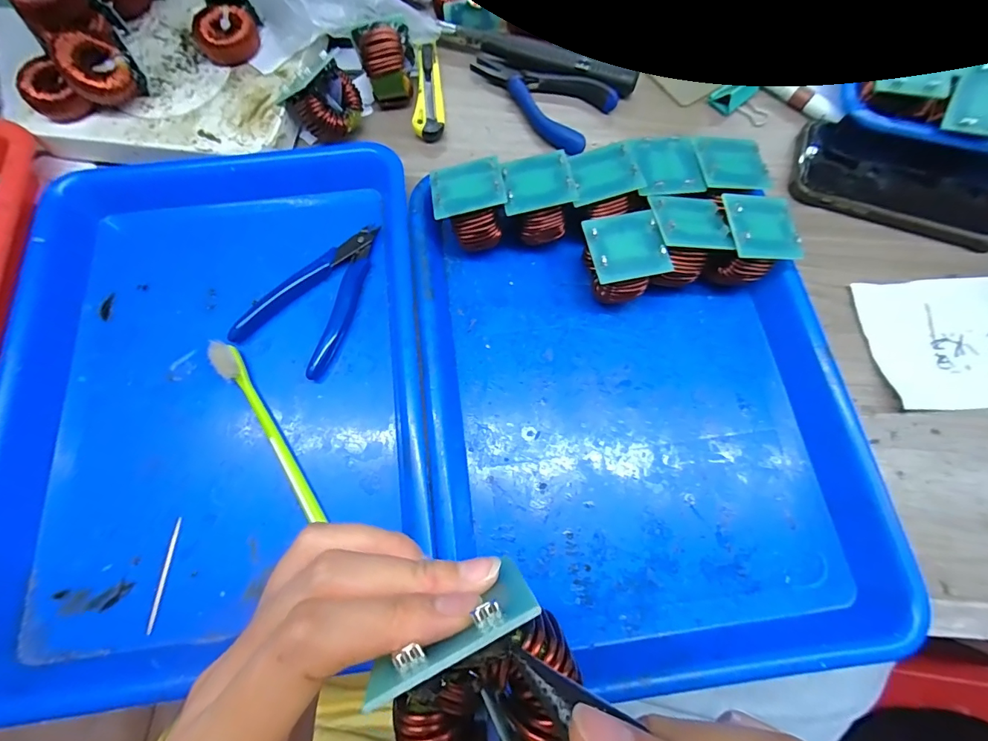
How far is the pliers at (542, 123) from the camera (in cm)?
36.0
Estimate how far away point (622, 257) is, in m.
0.27
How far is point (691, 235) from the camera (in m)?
0.27
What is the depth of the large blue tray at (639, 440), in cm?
26.8
